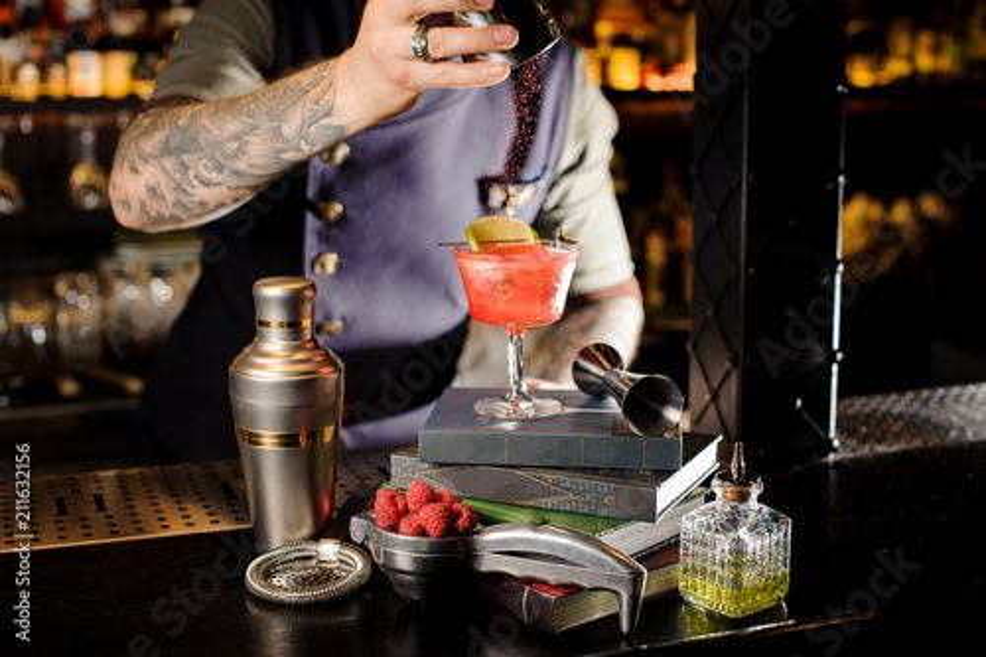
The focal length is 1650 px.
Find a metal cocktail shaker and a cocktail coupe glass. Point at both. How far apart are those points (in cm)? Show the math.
Metal cocktail shaker: pixel (286, 415), depth ≈ 126.3 cm
Cocktail coupe glass: pixel (517, 308), depth ≈ 132.2 cm
Difference in the image plane ≈ 19.6 cm
Depth difference = 132.2 − 126.3 = 5.9 cm
Distance = √(difference in the image plane² + depth difference²) = √(19.6² + 5.9²) = 20.5 cm
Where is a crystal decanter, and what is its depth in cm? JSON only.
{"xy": [734, 547], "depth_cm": 117.5}
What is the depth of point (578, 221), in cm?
183.3
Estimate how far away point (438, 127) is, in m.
1.749
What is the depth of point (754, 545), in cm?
117.9
